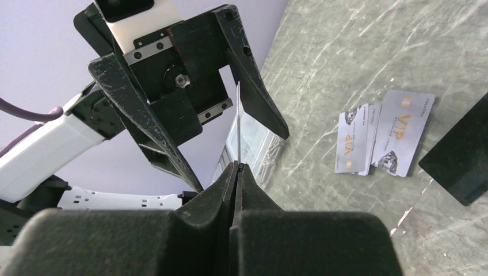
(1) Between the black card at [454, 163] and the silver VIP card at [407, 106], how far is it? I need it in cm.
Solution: 7.2 centimeters
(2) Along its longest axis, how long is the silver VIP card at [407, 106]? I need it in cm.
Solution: 8.6 centimeters
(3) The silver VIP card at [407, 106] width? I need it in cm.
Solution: 4.8 centimeters
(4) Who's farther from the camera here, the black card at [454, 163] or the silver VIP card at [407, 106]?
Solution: the silver VIP card
